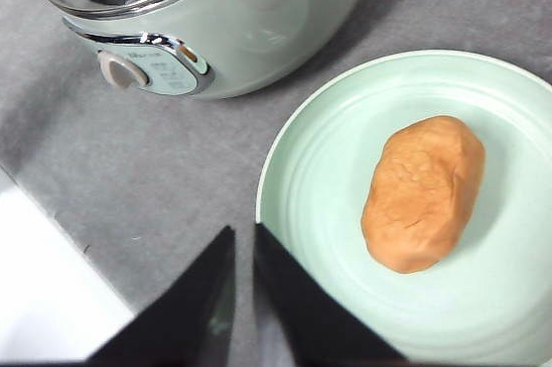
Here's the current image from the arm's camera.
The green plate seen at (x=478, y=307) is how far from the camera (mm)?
248 mm
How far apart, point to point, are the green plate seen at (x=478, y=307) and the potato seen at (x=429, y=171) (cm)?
8.4 cm
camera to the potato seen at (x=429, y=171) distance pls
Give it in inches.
9.2 in
